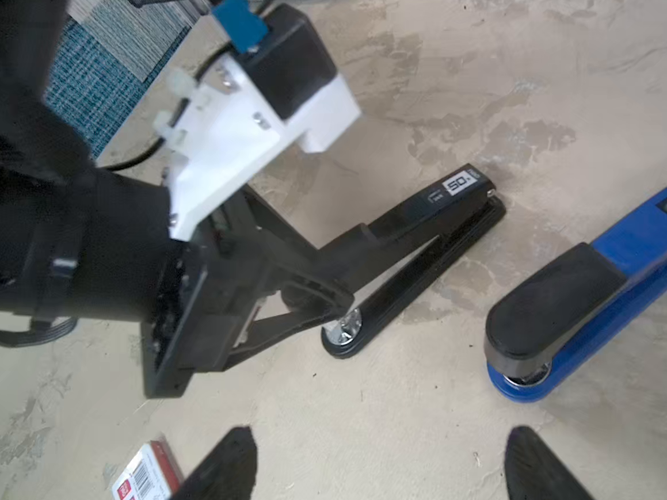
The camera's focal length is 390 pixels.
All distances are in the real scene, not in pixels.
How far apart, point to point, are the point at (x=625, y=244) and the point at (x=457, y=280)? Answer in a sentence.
The direct distance between the point at (x=625, y=244) and the point at (x=457, y=280) works out to 10.4 centimeters.
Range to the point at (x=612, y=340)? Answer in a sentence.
The point at (x=612, y=340) appears at a camera distance of 19.5 centimeters.
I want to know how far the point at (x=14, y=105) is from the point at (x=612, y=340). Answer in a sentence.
The actual distance between the point at (x=14, y=105) and the point at (x=612, y=340) is close to 26.0 centimeters.
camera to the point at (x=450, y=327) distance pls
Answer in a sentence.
The point at (x=450, y=327) has a depth from the camera of 24.3 centimeters.
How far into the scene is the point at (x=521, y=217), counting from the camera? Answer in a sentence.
Looking through the camera, the point at (x=521, y=217) is about 24.7 centimeters away.
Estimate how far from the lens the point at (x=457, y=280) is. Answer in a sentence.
The estimated depth of the point at (x=457, y=280) from the camera is 25.4 centimeters.
